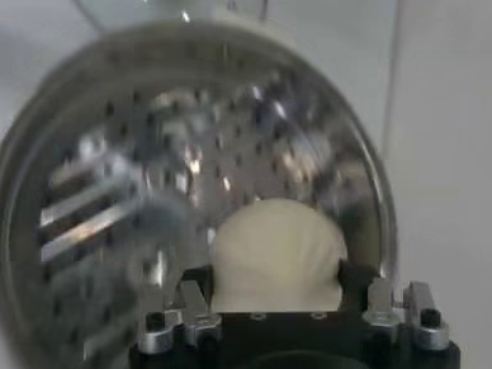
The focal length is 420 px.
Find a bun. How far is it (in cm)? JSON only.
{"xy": [278, 254], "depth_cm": 21.6}
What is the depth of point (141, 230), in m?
0.33
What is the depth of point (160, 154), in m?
0.35
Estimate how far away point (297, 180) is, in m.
0.39
